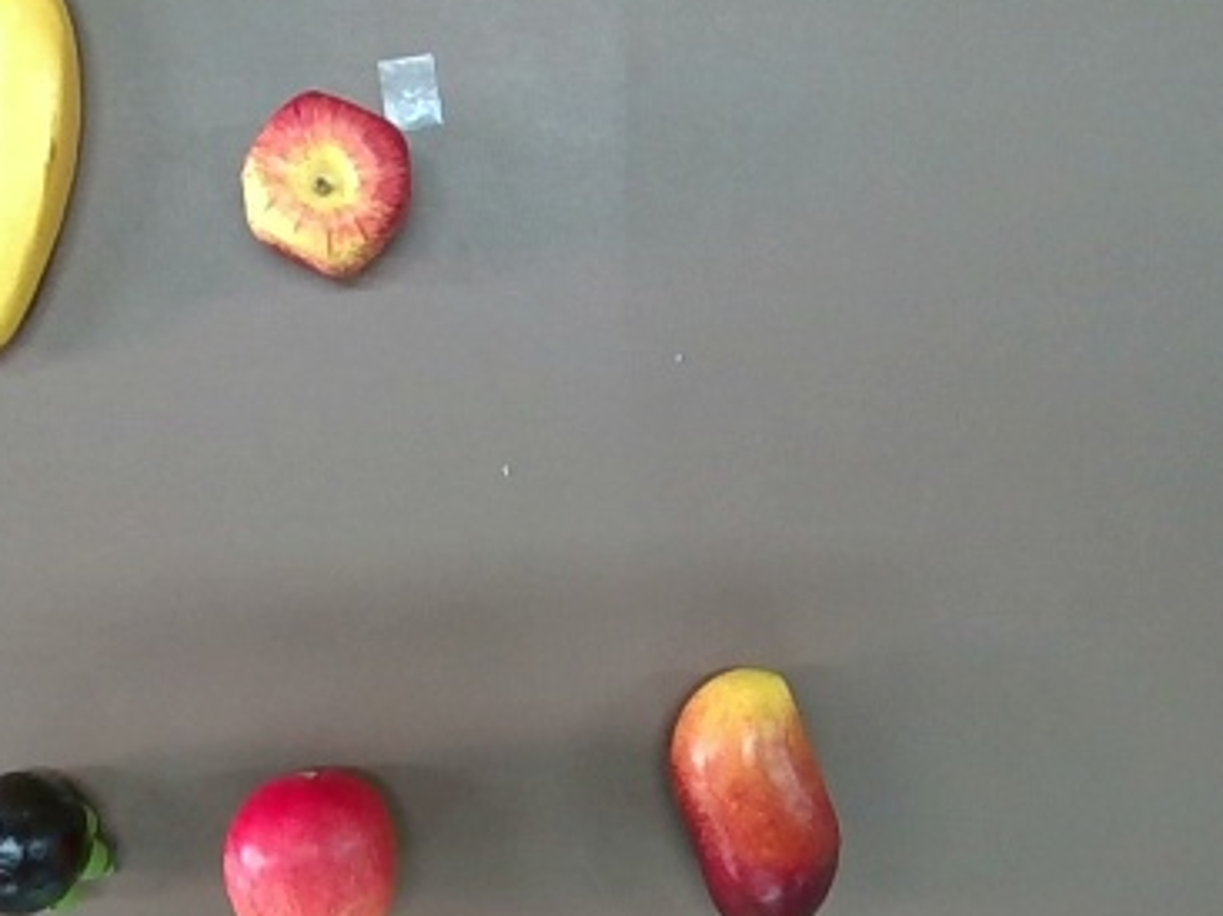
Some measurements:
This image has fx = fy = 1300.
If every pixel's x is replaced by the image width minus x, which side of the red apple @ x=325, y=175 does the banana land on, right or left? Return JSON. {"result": "right"}
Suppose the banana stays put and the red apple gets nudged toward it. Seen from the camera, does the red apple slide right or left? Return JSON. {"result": "left"}
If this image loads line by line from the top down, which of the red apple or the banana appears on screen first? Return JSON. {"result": "the banana"}
